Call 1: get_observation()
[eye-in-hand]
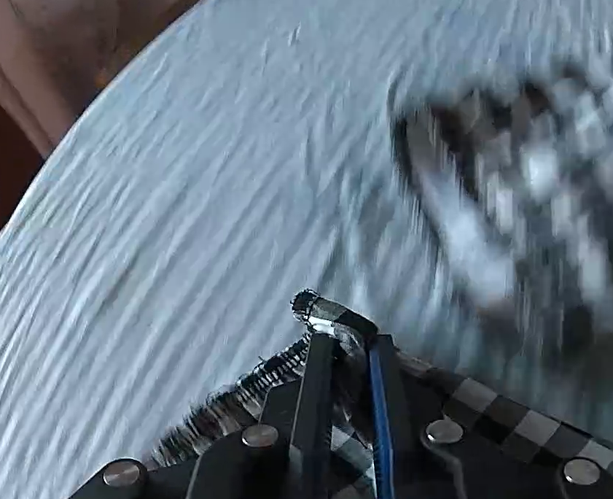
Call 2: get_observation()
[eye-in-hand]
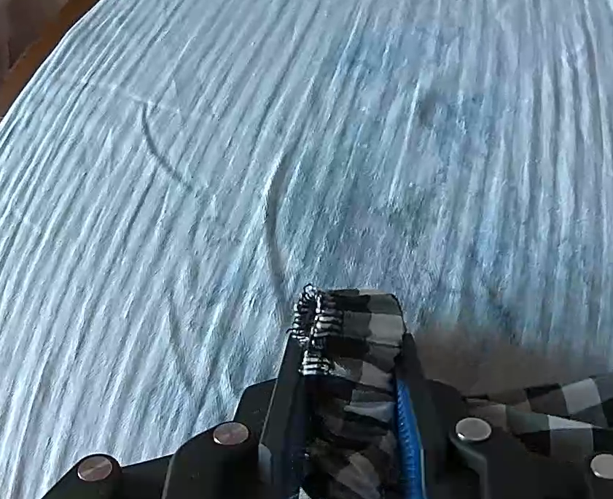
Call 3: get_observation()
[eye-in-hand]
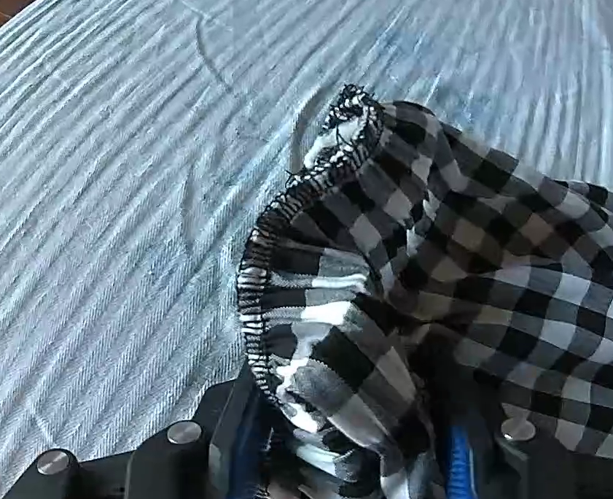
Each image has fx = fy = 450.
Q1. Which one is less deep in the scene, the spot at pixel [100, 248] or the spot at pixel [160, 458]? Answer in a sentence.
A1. The spot at pixel [160, 458] is closer.

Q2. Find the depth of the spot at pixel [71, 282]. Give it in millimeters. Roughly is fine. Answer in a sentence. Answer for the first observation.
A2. The spot at pixel [71, 282] sits about 183 mm away.

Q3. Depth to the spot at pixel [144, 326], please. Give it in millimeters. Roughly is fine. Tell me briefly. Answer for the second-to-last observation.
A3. 144 mm from the camera.

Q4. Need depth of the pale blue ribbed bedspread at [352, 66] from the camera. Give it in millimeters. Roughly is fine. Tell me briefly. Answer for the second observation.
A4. Maybe 173 mm.

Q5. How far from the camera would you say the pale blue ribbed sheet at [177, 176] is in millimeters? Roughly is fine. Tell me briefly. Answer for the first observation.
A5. Close to 200 mm.

